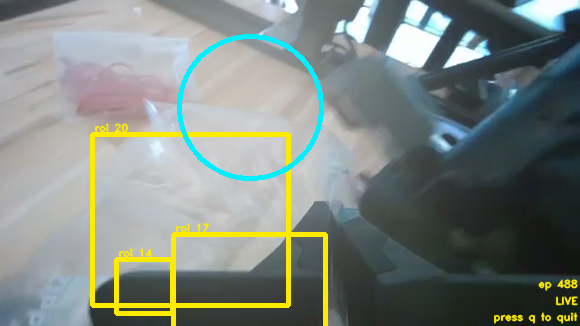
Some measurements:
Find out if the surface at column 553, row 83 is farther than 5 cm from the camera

yes

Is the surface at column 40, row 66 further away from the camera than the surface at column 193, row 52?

no

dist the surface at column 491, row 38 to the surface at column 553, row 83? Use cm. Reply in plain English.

Taking depth into account, the surface at column 491, row 38 and the surface at column 553, row 83 are 51.7 cm apart.

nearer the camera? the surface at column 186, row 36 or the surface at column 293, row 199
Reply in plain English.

When the surface at column 186, row 36 and the surface at column 293, row 199 are compared by distance to the camera, the closer is the surface at column 293, row 199.

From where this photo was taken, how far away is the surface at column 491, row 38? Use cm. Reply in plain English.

The camera depth at the surface at column 491, row 38 is 52.7 cm.

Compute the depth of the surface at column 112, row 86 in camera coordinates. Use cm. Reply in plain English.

As far as I can tell, the surface at column 112, row 86 is 32.0 cm from the camera.

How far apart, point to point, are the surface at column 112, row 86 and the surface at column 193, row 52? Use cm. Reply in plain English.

The distance of the surface at column 112, row 86 from the surface at column 193, row 52 is about 15.3 cm.

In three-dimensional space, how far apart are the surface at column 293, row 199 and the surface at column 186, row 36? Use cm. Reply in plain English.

The Euclidean distance from the surface at column 293, row 199 to the surface at column 186, row 36 measures 33.2 cm.

